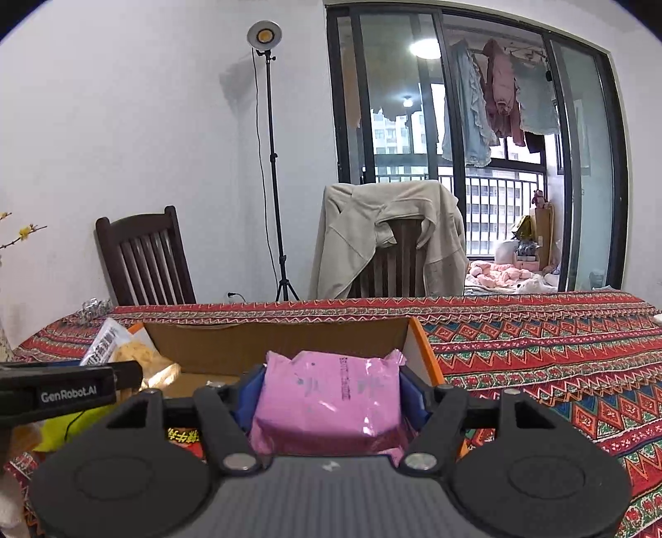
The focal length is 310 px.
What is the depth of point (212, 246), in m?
1.411
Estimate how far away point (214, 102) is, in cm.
130.2
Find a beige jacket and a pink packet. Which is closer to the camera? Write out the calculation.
Beige jacket: pixel (389, 236), depth ≈ 103.8 cm
Pink packet: pixel (331, 397), depth ≈ 10.8 cm
Depths: 10.8 < 103.8
Answer: pink packet
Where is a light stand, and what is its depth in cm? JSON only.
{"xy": [273, 165], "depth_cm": 149.8}
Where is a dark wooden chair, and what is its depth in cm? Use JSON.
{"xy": [145, 260], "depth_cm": 87.9}
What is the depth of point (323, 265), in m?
1.094
